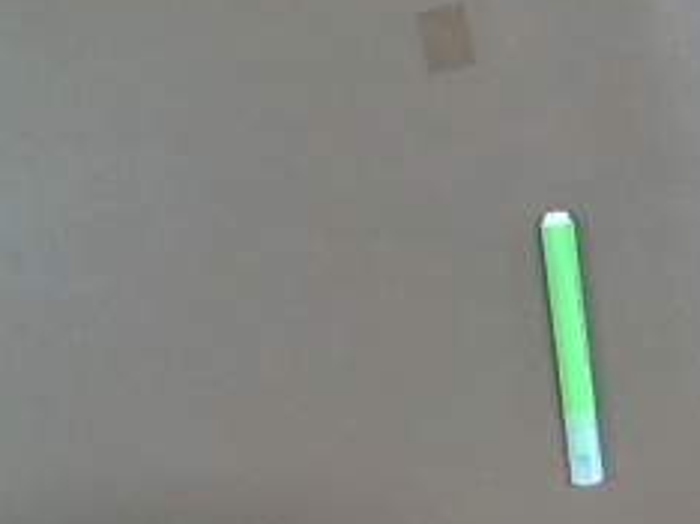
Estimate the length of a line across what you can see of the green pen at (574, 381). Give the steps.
Physical size ~ 13.4 cm
Endpoints: (555, 210), (587, 484)
Size in the image = sqrt((587 - 555)**2 + (484 - 210)**2) = 276 px
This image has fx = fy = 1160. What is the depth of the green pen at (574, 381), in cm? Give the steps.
Distance = focal length * physical size / size in the image = 1160 * 13.4 / 276 = 56.3 cm
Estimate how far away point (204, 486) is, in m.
0.580
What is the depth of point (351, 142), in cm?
55.8
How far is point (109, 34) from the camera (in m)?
0.554
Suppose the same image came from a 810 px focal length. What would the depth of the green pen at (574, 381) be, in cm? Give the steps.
Distance = focal length * physical size / size in the image = 810 * 13.4 / 276 = 39.3 cm
